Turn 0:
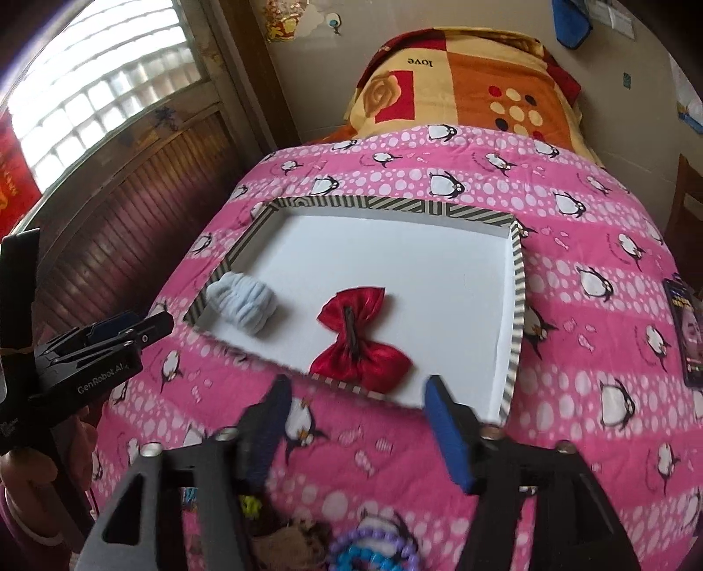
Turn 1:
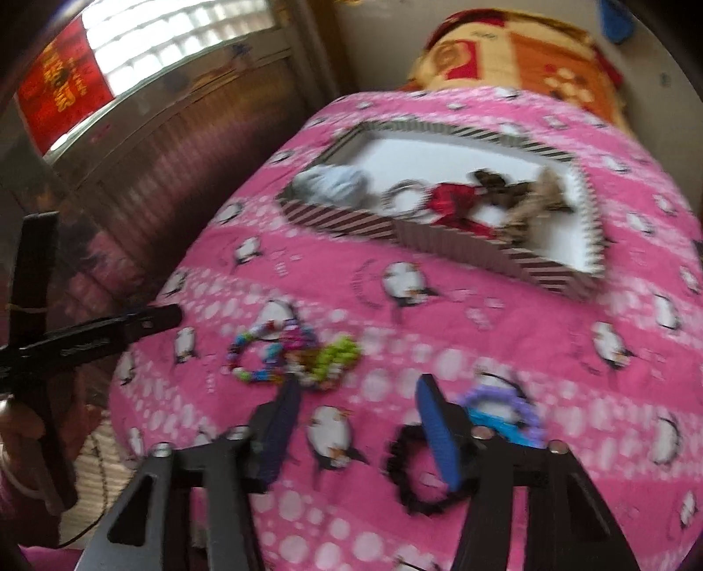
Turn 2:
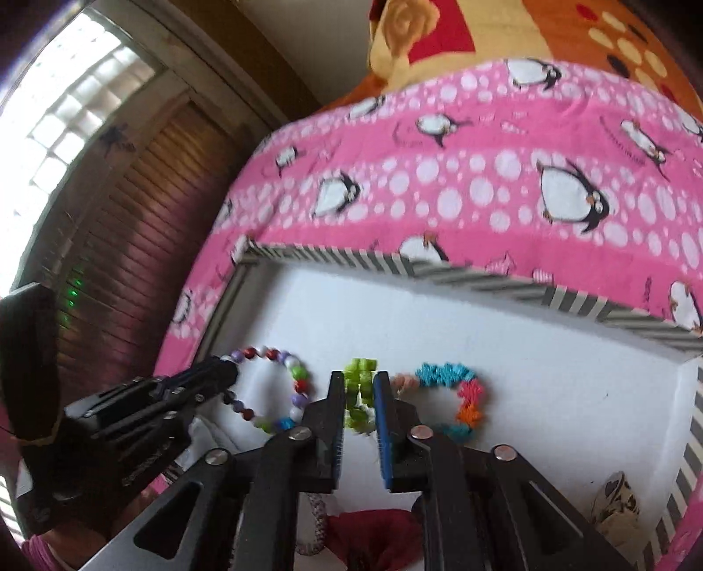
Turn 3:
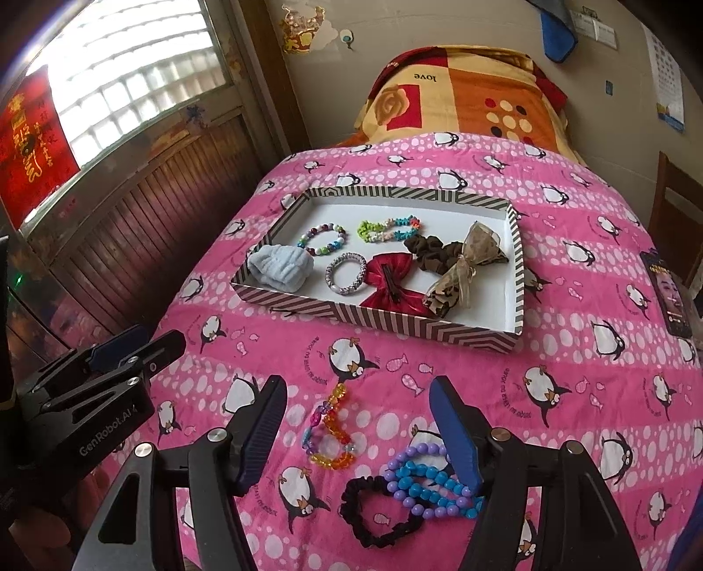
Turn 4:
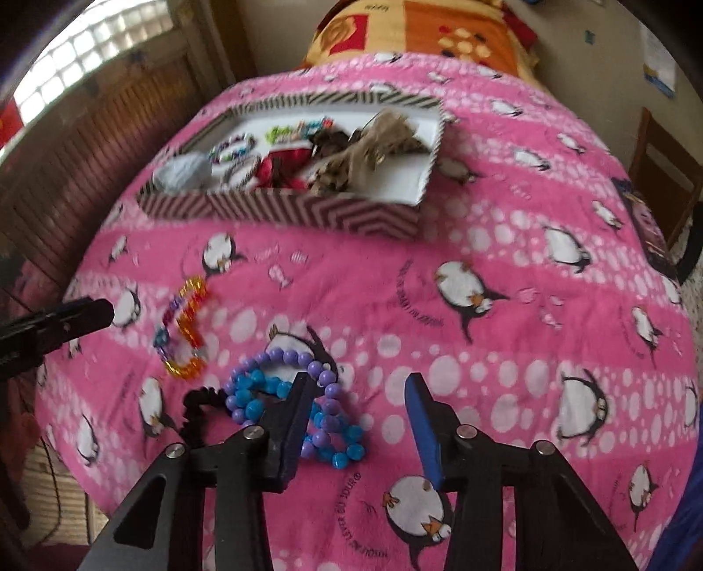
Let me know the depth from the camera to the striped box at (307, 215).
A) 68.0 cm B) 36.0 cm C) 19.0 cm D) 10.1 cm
C
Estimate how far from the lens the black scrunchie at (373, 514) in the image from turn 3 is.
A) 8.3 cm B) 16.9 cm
B
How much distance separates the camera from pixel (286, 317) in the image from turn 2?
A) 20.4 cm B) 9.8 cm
A
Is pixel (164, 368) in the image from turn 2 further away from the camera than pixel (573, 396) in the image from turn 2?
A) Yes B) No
A
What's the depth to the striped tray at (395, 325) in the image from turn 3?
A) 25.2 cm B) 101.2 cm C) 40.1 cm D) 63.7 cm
A
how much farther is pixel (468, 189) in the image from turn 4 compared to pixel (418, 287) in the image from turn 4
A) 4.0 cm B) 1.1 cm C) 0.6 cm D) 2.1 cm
A
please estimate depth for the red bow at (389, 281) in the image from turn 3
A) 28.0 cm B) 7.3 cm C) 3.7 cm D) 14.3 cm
A
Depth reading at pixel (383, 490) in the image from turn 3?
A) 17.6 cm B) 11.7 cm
A
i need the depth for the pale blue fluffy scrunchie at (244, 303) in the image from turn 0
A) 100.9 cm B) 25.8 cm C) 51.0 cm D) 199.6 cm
B
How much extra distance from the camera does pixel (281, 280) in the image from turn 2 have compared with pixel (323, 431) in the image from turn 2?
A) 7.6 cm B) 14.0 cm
B
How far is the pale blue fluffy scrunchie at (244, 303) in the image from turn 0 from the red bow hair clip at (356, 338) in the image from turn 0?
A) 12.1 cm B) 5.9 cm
A
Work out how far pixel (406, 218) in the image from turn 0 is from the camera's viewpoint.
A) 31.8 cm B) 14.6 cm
A
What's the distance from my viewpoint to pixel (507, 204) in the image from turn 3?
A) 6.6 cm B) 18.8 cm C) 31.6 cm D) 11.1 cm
C
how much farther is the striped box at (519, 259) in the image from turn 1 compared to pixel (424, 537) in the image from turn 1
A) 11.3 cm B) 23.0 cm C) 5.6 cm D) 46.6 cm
C
